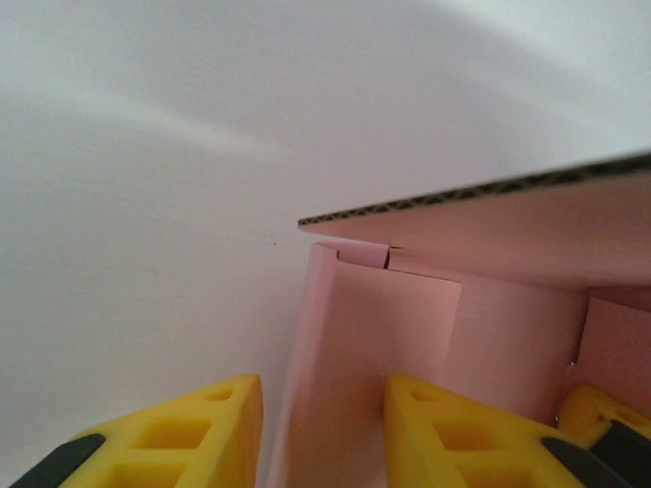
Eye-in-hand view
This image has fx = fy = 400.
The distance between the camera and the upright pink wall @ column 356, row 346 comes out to 94 millimetres.
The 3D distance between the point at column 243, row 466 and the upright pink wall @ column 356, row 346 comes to 35 millimetres.
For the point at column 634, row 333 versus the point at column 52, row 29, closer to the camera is the point at column 52, row 29.
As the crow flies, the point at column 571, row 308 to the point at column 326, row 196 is 131 millimetres.
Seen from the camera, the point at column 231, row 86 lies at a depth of 150 millimetres.
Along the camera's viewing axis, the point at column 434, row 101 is 206 millimetres out.
